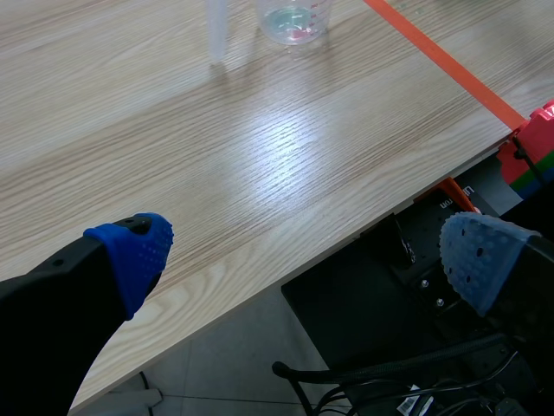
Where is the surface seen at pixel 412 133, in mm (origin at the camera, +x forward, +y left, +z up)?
(302, -118, 72)

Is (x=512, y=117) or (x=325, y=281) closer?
(x=512, y=117)

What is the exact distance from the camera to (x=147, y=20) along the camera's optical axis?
0.368m

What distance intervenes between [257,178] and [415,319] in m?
0.310

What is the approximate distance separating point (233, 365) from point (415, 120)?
2.581ft

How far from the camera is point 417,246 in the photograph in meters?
0.487

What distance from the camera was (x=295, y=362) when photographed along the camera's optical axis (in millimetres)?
885

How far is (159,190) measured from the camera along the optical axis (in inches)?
11.08

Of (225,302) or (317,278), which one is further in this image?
(317,278)

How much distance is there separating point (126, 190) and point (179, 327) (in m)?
0.123

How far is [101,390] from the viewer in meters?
0.221

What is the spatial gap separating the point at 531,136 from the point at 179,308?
1.046ft

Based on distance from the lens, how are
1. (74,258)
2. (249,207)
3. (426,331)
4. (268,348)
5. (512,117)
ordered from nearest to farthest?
(74,258) → (249,207) → (512,117) → (426,331) → (268,348)

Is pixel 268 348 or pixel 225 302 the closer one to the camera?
pixel 225 302

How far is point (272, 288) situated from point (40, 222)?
0.635ft

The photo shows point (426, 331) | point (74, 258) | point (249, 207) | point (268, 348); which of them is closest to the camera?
point (74, 258)

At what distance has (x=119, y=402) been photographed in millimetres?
802

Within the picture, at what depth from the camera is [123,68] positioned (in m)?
0.338

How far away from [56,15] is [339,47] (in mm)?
313

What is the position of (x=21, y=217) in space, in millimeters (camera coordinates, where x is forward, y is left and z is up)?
(273, 209, -2)

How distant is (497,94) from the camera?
12.62 inches

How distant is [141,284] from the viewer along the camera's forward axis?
9.4cm

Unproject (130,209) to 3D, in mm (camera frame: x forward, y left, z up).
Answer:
(274, 121, 5)
